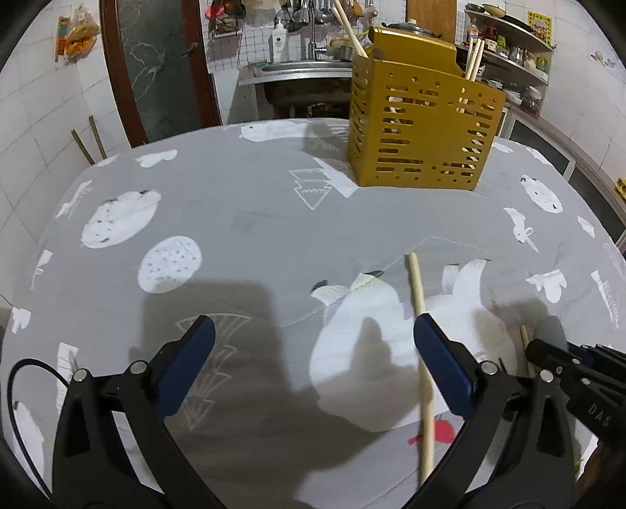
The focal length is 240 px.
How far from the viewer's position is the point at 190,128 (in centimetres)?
124.7

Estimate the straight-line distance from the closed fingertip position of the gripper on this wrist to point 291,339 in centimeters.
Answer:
2.5

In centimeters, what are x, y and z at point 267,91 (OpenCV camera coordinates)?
(-18.2, -63.4, 80.3)

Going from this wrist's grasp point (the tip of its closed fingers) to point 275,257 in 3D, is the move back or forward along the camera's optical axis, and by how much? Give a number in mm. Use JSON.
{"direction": "forward", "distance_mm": 49}

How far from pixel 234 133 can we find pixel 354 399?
0.353 meters

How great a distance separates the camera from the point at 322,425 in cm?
10.5

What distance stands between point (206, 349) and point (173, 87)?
1562mm

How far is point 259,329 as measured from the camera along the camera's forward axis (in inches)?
5.66

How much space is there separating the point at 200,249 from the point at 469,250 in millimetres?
229

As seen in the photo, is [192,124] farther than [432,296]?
Yes

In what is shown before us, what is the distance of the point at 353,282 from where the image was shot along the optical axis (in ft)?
0.541

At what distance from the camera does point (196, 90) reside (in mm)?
1068

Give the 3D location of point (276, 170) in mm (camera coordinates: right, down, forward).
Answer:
(-40, -87, 252)

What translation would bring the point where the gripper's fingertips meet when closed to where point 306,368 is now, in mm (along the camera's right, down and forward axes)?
(-3, 33, -3)

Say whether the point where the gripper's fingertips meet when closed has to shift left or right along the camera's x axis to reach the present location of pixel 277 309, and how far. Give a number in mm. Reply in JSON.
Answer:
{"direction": "left", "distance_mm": 23}

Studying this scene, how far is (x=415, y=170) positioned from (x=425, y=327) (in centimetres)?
18.0

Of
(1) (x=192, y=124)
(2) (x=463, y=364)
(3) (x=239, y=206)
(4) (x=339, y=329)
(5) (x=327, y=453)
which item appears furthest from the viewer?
(1) (x=192, y=124)

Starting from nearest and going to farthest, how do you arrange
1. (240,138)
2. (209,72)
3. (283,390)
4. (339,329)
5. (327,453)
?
1. (327,453)
2. (283,390)
3. (339,329)
4. (240,138)
5. (209,72)

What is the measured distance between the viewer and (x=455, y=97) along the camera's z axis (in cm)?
15.8

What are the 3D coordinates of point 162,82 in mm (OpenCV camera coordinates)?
(-882, -989, 957)

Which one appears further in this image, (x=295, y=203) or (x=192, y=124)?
(x=192, y=124)

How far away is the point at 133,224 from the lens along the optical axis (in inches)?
8.08

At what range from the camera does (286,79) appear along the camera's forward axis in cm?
71.2

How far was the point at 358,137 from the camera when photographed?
225mm

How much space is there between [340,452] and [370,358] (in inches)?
2.32

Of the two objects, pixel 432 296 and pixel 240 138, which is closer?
pixel 432 296

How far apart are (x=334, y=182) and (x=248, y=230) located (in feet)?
0.327
